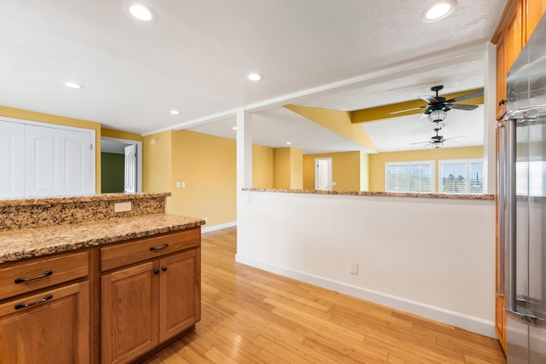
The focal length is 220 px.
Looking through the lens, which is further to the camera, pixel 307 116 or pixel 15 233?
pixel 307 116

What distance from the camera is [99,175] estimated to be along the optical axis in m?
4.20

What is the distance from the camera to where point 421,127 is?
503 cm

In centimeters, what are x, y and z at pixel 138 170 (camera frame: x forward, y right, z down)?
(511, -306, -25)

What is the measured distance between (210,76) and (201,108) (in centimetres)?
120

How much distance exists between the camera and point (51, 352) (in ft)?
3.61

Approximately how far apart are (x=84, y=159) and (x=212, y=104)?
8.83 feet

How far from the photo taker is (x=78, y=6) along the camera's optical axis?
139 centimetres

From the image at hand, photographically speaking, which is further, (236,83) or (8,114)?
(8,114)

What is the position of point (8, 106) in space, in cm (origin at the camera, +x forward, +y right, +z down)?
(329, -388, -110)

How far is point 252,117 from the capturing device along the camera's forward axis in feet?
11.7

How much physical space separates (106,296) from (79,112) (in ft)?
12.0

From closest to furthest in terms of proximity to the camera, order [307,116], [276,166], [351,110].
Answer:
[307,116] → [351,110] → [276,166]

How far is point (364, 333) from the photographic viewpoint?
5.82 feet

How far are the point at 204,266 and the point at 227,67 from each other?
101 inches

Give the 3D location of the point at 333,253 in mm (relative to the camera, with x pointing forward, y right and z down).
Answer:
(2498, 670, 799)

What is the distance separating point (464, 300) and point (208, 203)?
4.60 meters

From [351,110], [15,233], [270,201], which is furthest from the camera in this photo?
[351,110]

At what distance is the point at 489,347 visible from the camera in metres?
1.62

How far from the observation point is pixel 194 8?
140 cm

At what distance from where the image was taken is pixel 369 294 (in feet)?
7.38

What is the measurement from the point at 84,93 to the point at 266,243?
119 inches
